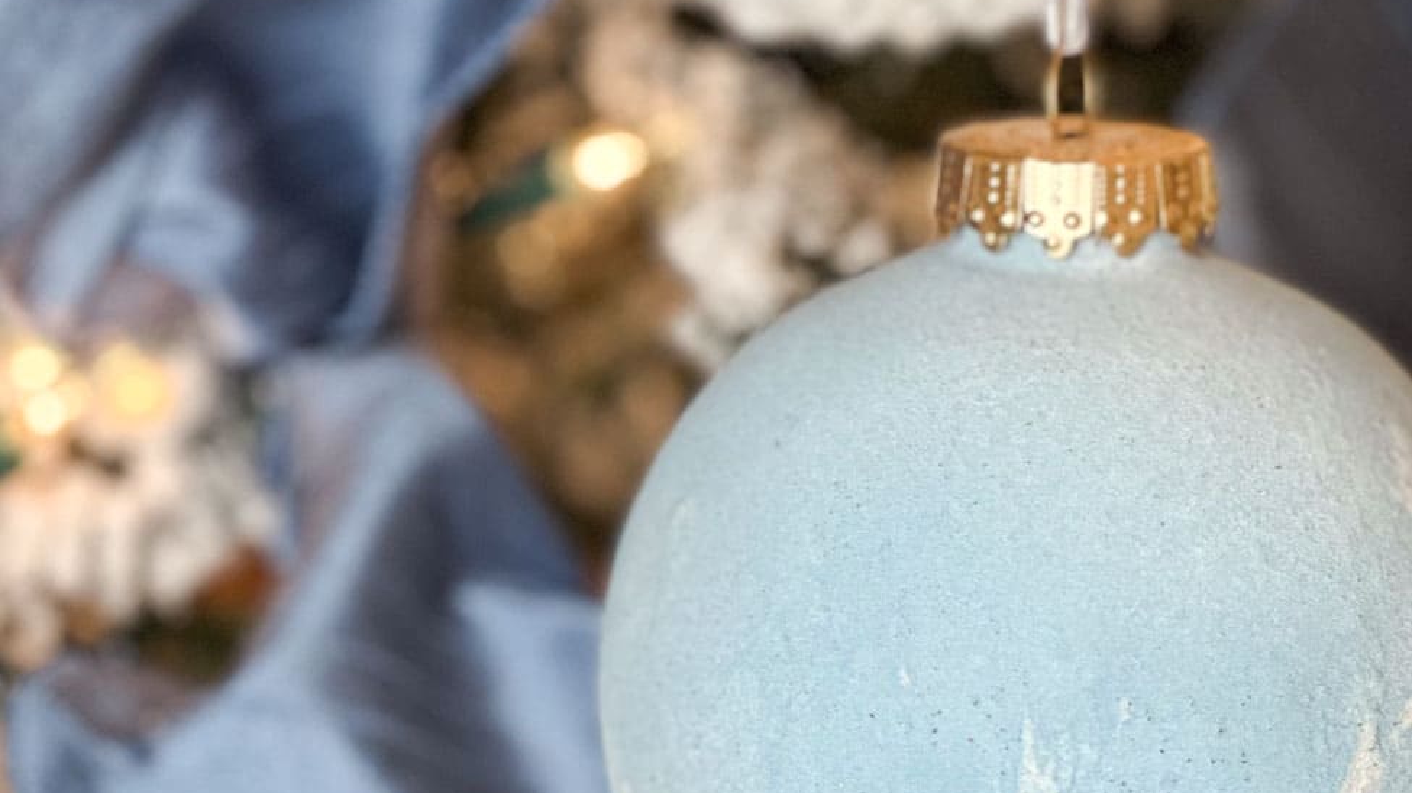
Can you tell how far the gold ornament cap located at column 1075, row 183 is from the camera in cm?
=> 32 centimeters
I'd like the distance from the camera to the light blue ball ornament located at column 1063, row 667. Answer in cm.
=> 29 centimeters
